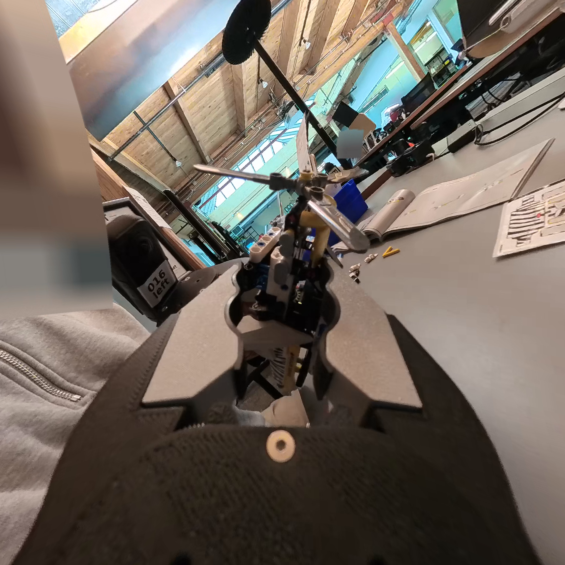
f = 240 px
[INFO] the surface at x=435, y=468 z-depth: 5 cm
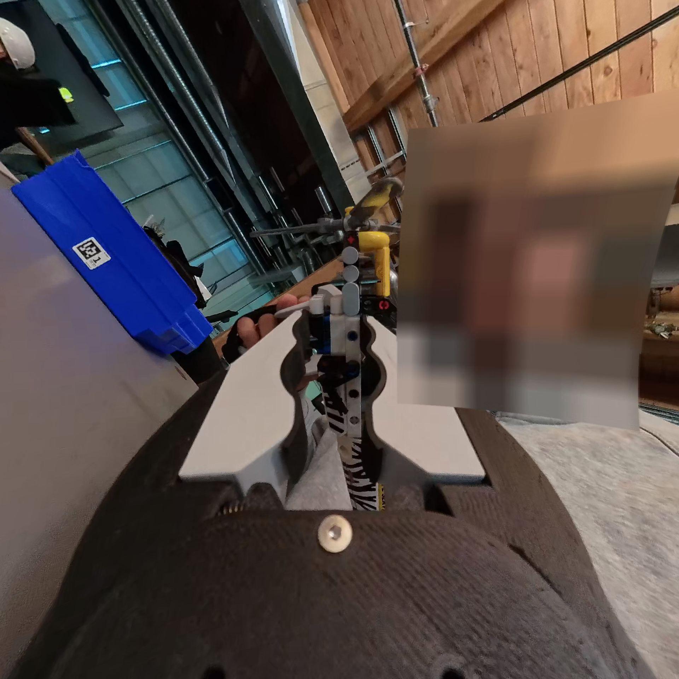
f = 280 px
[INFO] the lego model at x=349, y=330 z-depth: 14 cm
